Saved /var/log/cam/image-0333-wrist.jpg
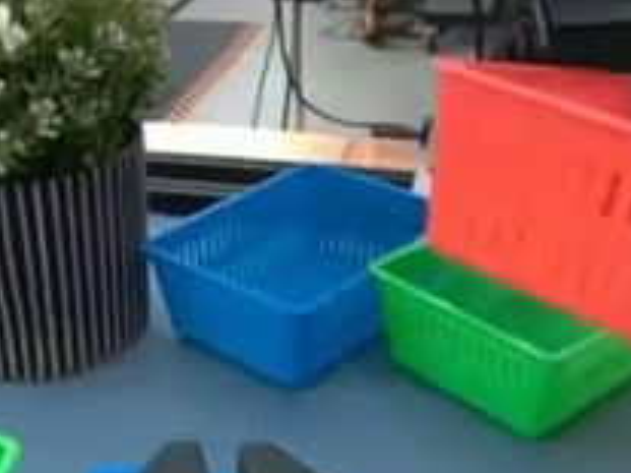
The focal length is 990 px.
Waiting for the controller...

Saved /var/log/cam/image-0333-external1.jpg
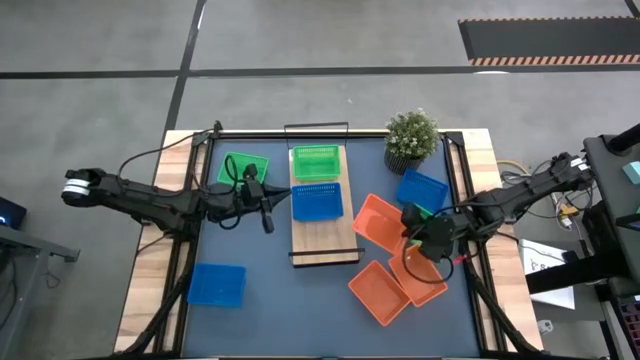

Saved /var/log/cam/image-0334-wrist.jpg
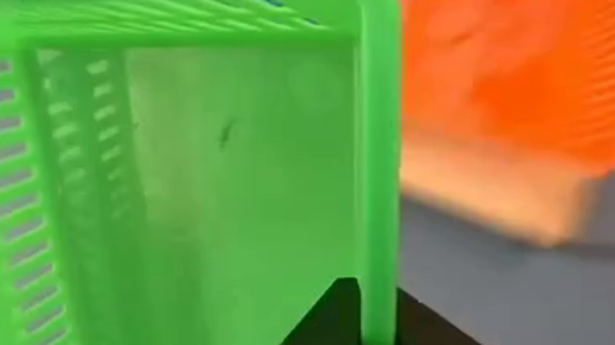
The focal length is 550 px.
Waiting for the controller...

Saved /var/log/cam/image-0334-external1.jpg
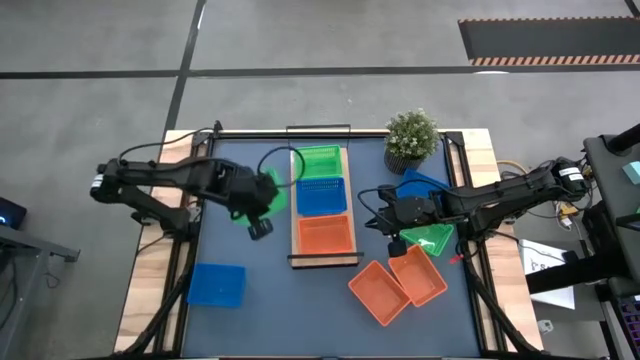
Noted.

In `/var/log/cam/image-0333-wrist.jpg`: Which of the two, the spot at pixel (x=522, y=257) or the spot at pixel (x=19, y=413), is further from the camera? spot at pixel (x=19, y=413)
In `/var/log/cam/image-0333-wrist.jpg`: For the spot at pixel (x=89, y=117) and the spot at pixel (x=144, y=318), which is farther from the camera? spot at pixel (x=144, y=318)
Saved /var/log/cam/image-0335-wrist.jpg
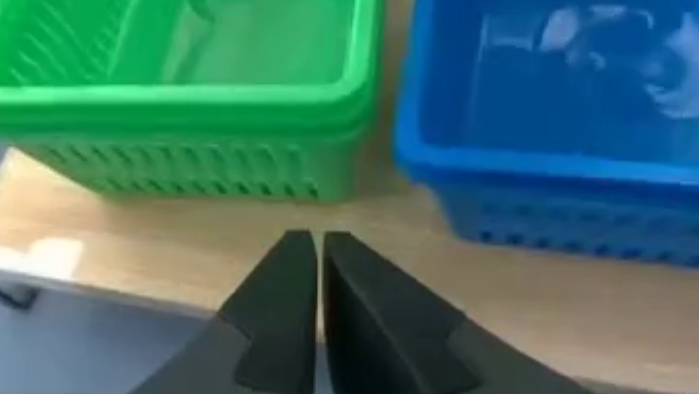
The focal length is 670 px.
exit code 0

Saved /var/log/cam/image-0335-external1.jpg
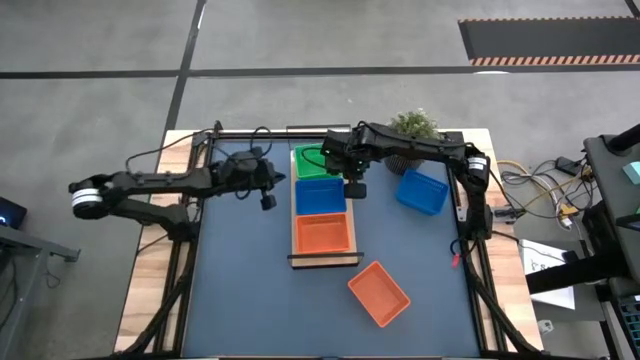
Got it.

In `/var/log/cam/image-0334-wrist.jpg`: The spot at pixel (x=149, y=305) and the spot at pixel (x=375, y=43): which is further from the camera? spot at pixel (x=149, y=305)
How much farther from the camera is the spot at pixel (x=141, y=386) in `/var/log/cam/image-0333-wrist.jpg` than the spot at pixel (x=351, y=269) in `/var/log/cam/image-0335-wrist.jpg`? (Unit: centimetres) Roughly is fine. 41
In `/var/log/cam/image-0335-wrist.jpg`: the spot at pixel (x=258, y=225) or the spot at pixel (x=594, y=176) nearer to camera spot at pixel (x=594, y=176)
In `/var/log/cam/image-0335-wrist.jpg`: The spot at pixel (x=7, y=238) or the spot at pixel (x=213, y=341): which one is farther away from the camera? spot at pixel (x=7, y=238)
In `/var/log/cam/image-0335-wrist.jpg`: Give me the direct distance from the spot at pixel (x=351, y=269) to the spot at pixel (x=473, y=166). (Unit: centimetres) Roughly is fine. 6
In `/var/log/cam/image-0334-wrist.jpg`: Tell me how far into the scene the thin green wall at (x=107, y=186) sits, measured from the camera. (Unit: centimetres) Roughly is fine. 18
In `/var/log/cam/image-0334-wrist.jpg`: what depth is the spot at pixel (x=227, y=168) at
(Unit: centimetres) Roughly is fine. 17
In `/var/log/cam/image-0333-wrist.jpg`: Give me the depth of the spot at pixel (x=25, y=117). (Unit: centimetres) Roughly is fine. 44
